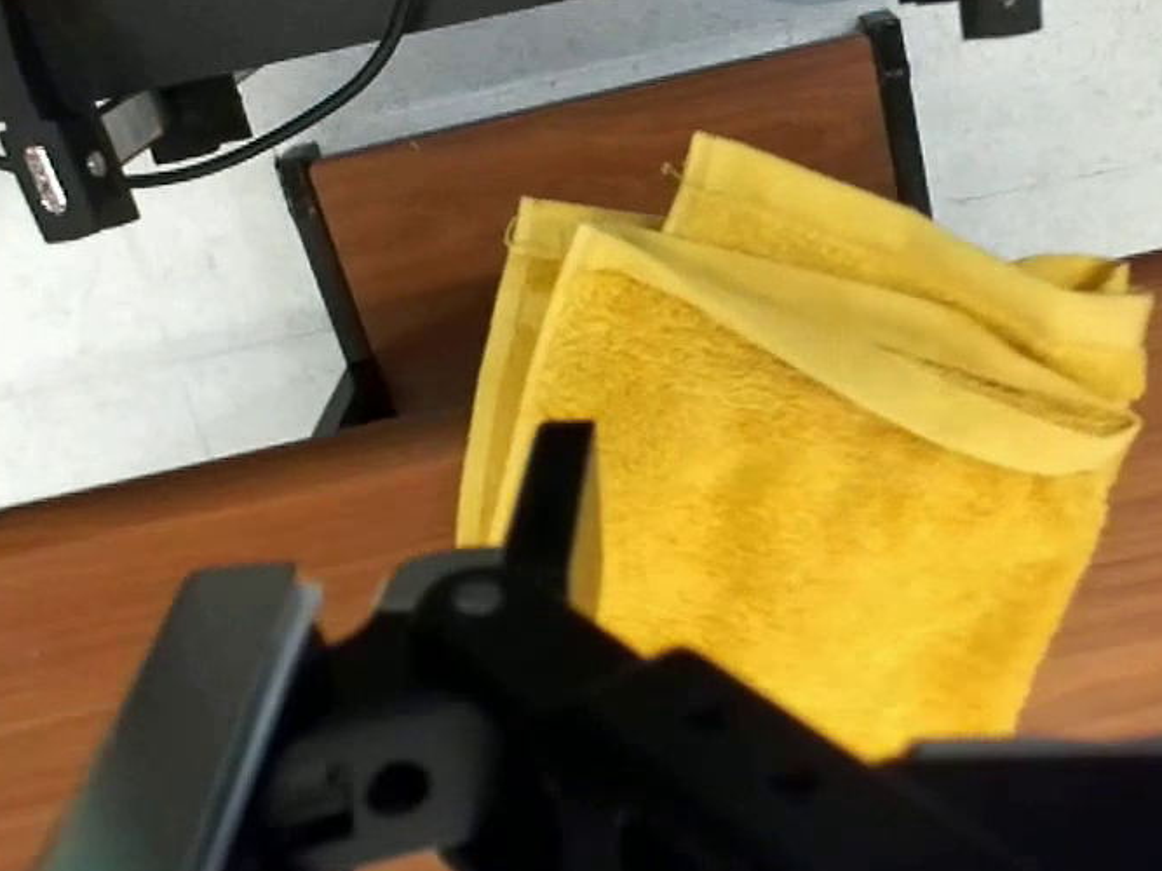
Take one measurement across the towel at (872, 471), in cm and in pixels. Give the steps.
Actual size ≈ 17.9 cm
Endpoints: (488, 348), (1097, 543)
Size in pixels = √((1097 - 488)² + (543 - 348)²) = 639 px
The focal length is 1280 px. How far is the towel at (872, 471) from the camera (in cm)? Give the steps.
Distance from the camera = focal length × actual size / size in pixels = 1280 × 17.9 / 639 = 35.9 cm
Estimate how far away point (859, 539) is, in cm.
35.5
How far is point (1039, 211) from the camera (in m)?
1.055
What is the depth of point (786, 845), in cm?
7.7
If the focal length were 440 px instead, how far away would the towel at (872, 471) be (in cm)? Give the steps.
Distance from the camera = focal length × actual size / size in pixels = 440 × 17.9 / 639 = 12.3 cm
